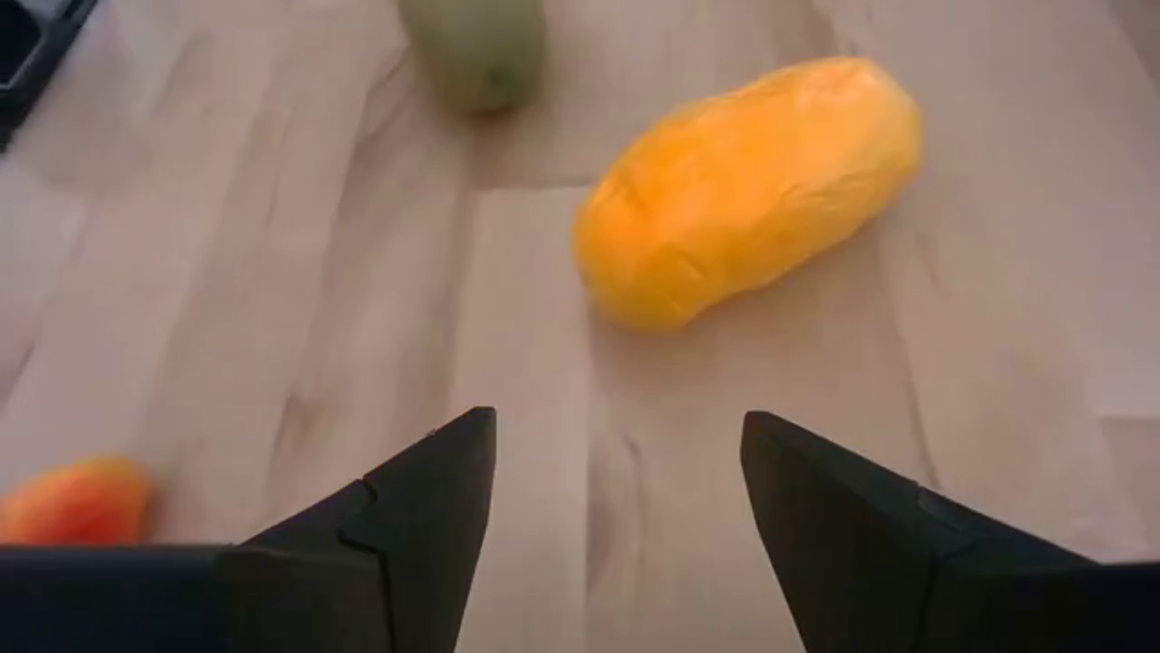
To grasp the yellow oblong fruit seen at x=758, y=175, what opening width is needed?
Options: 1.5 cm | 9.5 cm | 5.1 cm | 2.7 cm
5.1 cm
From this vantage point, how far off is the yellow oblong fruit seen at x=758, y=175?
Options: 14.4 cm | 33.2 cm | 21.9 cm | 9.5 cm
14.4 cm
